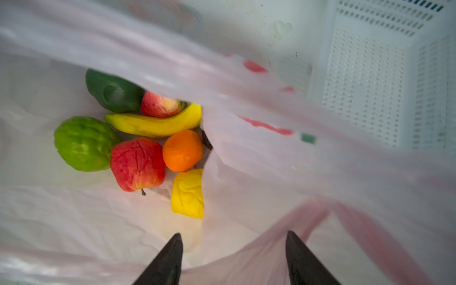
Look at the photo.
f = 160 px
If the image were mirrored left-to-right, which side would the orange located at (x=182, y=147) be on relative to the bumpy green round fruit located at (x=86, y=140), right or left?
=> left
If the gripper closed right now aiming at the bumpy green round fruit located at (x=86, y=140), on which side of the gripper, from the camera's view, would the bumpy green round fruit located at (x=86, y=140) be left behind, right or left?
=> left
